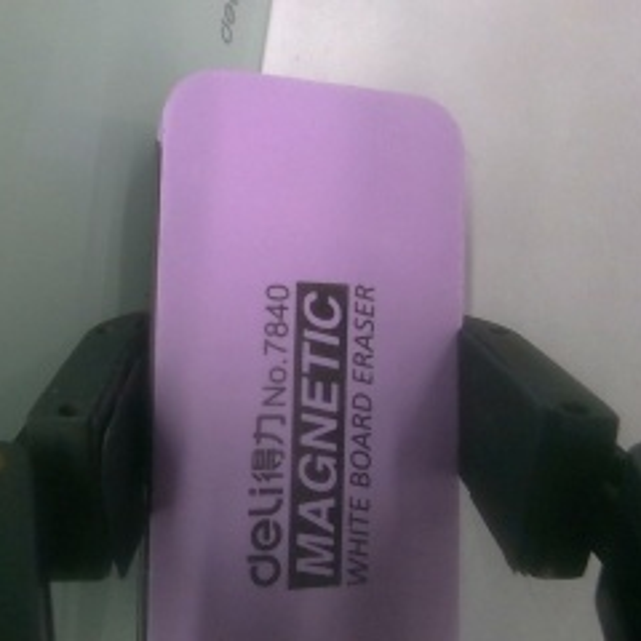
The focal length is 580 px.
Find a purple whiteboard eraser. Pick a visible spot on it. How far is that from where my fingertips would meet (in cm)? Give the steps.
Where the fingertips would meet: pixel (290, 359), depth: about 11.4 cm
Purple whiteboard eraser: pixel (308, 313), depth: about 8.1 cm
Ahead = object depth - fingertip depth = 8.1 - 11.4 = -3.3 cm
Right of the fingertips: about 0.0 cm
Down from the fingertips: about -0.8 cm
Total distance = sqrt(ahead^2 + right^2 + down^2) = sqrt((-3.3)^2 + 0.0^2 + (-0.8)^2) = 3.4 cm
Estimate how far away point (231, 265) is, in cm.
7.9
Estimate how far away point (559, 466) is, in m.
0.065
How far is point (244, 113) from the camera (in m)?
0.080
